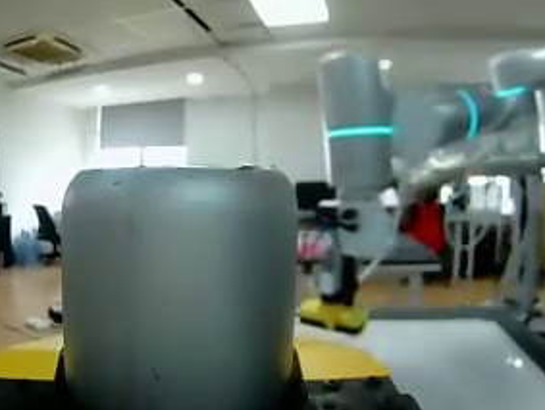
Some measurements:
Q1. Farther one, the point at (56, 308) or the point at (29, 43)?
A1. the point at (29, 43)

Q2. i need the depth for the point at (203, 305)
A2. 0.07 m

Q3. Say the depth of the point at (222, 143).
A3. 5.48 m

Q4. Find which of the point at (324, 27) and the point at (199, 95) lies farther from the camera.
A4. the point at (199, 95)

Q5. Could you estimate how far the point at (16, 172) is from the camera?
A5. 4.79 m

